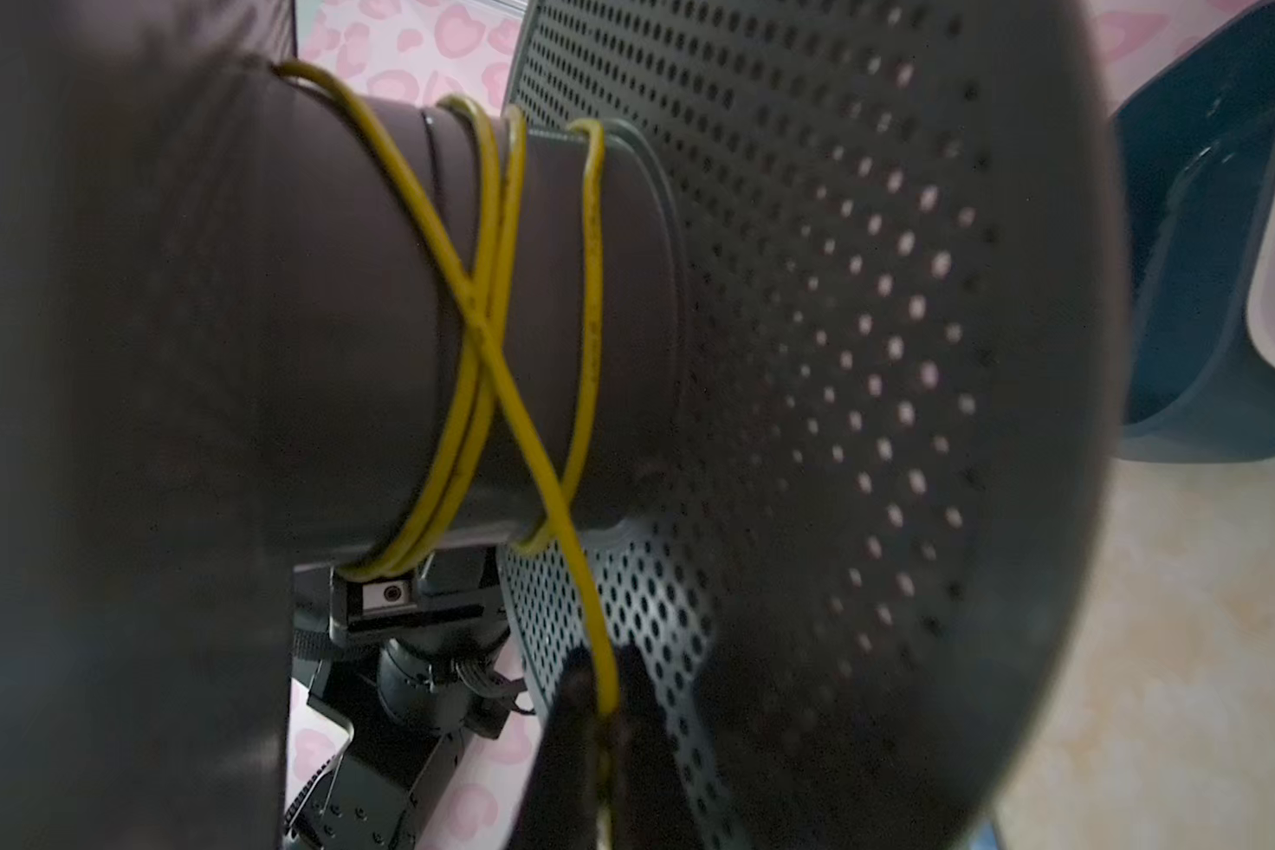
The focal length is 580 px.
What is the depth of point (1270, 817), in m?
0.24
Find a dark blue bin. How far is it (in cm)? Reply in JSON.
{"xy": [1213, 405], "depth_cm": 27.1}
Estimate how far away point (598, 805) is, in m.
0.07
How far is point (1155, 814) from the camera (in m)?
0.28
